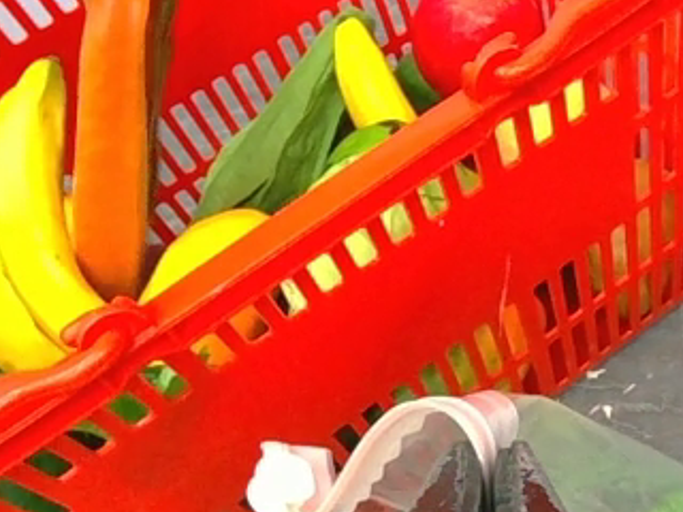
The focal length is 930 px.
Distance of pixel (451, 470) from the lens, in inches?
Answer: 4.9 in
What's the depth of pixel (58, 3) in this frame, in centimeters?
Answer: 55.4 cm
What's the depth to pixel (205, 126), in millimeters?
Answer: 596 mm
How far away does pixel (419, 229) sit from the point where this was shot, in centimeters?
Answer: 33.3 cm
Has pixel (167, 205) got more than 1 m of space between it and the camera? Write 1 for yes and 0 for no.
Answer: 0
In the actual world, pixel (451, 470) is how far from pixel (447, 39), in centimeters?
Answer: 43.5 cm
